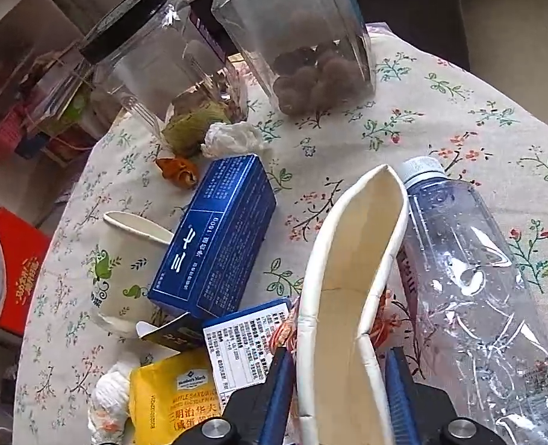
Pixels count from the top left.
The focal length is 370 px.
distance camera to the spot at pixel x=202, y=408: 20.7 cm
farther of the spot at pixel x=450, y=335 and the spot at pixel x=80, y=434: The spot at pixel x=80, y=434
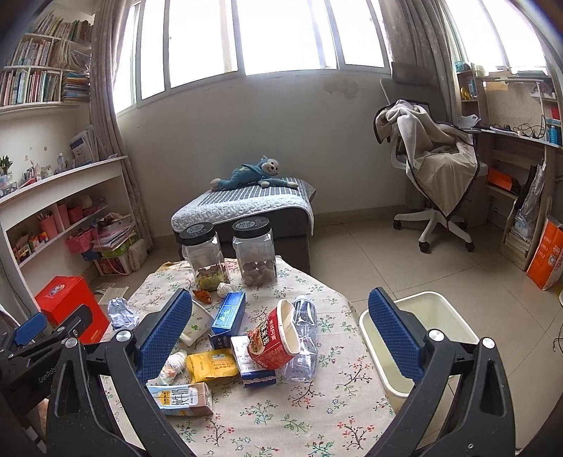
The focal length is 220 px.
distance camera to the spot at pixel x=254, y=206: 79.6 cm
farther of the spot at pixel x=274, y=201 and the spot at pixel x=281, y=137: The spot at pixel x=281, y=137
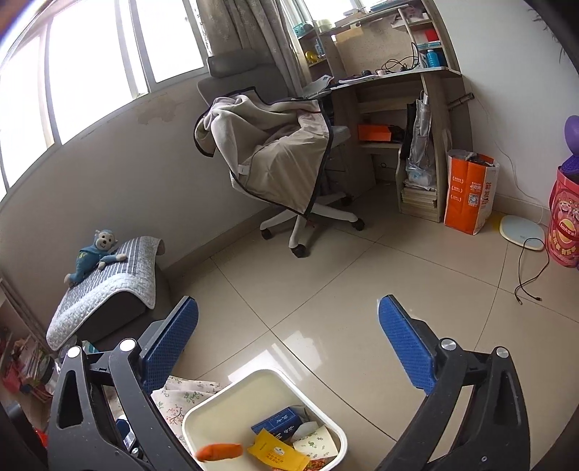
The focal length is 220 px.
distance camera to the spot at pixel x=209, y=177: 122.3 cm
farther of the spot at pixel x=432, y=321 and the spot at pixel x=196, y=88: The spot at pixel x=196, y=88
